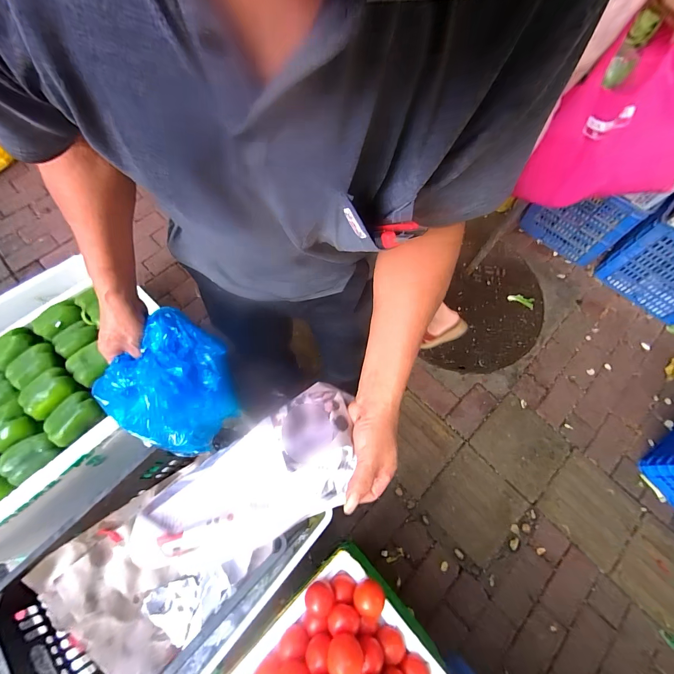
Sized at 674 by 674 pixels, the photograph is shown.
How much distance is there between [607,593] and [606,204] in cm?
145.5

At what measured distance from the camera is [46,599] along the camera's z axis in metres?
0.625

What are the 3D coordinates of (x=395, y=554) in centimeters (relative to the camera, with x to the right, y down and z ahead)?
(19.5, 72.4, 107.3)

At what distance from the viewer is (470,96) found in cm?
20.0

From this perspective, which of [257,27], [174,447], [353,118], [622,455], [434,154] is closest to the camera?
[257,27]

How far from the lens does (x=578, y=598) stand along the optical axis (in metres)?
1.041

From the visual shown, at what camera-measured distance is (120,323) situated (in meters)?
0.478

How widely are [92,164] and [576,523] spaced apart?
1610 mm

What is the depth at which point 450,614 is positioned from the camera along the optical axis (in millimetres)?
1014

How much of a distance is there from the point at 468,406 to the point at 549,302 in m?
0.688

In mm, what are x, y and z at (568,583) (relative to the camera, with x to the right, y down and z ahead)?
(759, 809, 1056)

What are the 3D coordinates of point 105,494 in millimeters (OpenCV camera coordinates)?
(-460, 314, 641)

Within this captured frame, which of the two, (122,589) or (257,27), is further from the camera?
(122,589)

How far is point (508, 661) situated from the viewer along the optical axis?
3.194ft

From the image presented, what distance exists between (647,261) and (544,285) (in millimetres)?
387

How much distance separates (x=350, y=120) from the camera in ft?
0.641

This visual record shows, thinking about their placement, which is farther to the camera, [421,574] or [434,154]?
[421,574]

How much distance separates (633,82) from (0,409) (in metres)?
1.433

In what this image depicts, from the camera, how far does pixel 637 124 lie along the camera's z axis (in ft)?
2.286

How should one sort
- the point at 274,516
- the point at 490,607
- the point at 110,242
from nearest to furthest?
the point at 274,516, the point at 110,242, the point at 490,607

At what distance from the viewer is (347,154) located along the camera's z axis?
21.3 cm

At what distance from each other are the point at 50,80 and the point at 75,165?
0.247 meters

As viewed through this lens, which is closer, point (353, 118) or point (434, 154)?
point (353, 118)
